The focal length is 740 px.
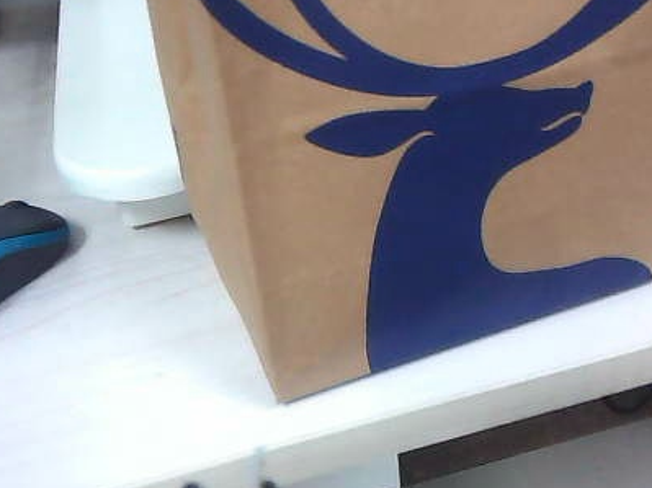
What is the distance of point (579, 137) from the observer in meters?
0.269

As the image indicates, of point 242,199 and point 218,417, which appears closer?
point 242,199

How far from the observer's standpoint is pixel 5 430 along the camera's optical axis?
30.2 cm

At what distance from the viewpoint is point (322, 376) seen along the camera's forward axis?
290 mm

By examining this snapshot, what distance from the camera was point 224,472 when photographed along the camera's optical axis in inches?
11.10

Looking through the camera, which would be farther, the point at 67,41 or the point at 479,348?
the point at 67,41

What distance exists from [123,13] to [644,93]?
0.386m

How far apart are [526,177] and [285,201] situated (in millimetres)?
92

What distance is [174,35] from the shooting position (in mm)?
245

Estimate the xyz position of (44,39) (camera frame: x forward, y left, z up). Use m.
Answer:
(0.653, 0.252, 0.183)

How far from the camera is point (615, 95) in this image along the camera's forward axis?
264 millimetres

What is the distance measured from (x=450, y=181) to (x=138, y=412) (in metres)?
0.157

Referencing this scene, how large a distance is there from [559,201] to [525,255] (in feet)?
0.082

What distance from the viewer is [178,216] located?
1.327 feet

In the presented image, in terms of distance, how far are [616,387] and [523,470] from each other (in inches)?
28.84

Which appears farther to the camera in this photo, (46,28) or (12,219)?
(46,28)

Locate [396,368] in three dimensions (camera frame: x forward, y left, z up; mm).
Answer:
(311, -29, -51)

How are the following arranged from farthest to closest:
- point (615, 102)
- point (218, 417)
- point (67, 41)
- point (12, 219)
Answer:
1. point (67, 41)
2. point (12, 219)
3. point (218, 417)
4. point (615, 102)

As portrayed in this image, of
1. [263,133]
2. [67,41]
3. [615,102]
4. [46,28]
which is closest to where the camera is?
[263,133]

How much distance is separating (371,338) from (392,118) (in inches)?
3.63

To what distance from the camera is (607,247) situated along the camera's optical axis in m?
0.307

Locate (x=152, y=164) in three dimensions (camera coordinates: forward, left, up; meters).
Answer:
(0.354, 0.083, 0.039)

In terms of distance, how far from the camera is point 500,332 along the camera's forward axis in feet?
1.054
